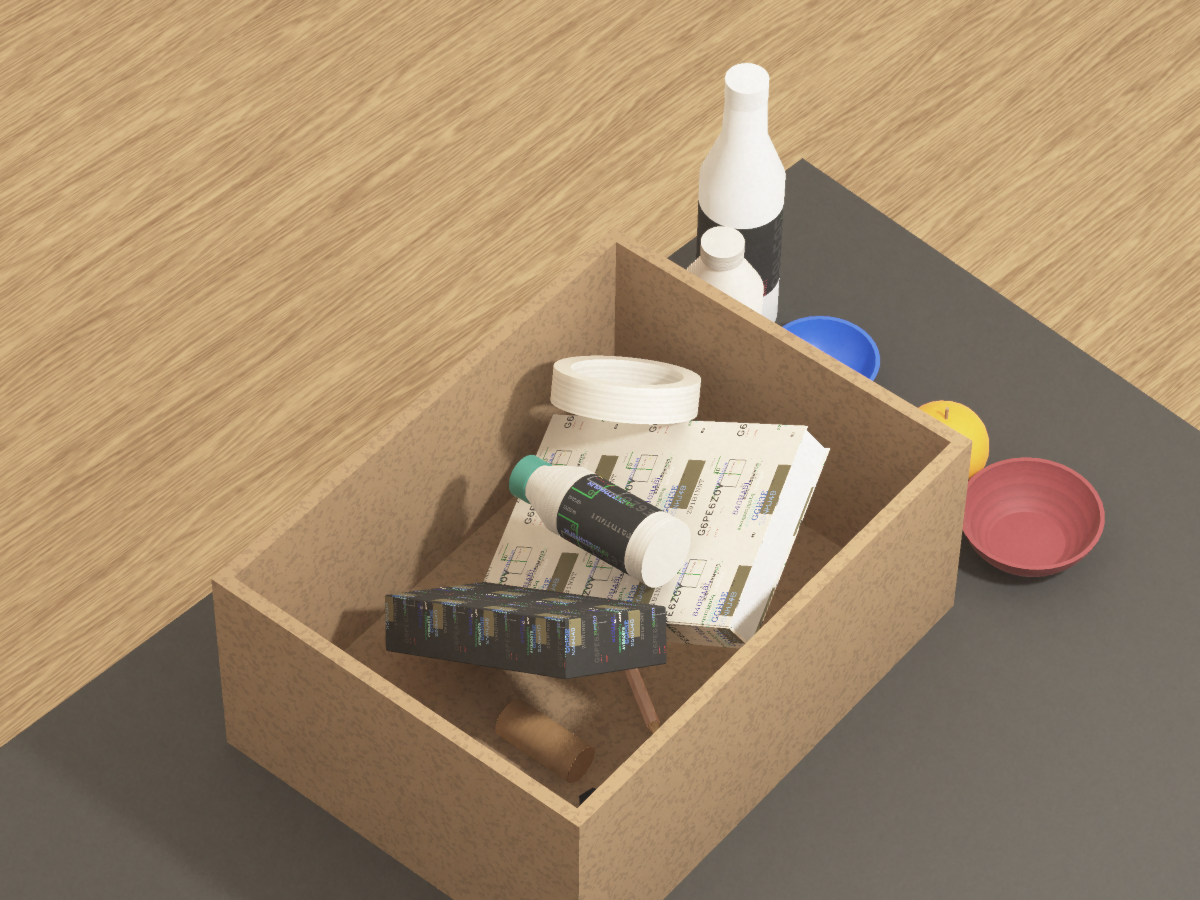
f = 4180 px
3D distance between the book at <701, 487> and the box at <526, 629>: 0.17 metres
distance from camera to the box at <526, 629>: 2.64 metres
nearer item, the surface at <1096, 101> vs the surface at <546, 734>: The surface at <546, 734>
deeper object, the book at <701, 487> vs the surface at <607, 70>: The surface at <607, 70>
